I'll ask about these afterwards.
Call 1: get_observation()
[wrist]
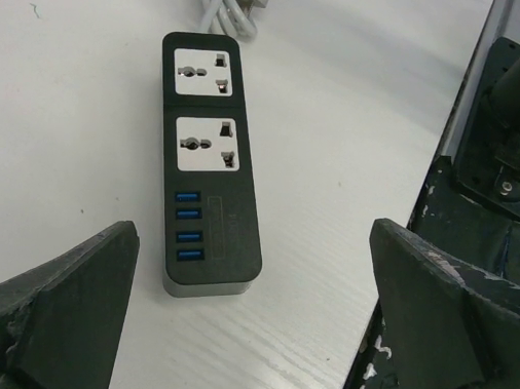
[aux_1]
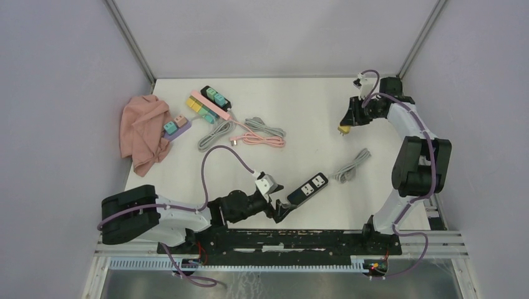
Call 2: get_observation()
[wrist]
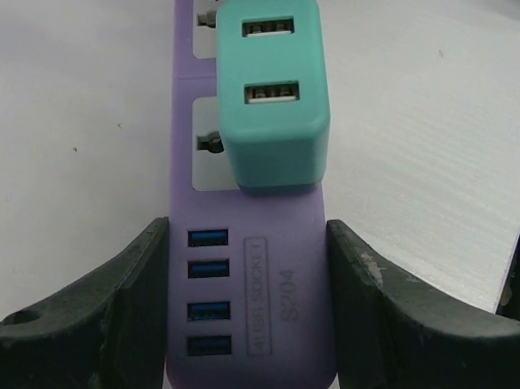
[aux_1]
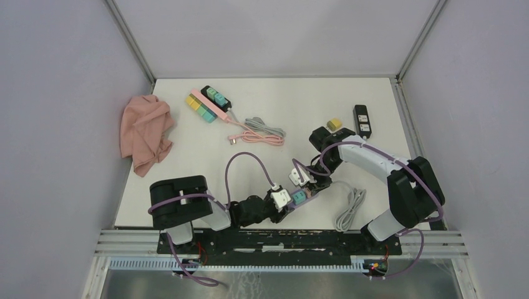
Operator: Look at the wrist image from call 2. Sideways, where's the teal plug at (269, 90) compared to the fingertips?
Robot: right 0.4 cm
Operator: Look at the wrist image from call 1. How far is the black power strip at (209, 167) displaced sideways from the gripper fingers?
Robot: left 2.5 cm
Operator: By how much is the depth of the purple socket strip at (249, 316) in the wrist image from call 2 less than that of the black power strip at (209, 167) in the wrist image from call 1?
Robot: 11.6 cm
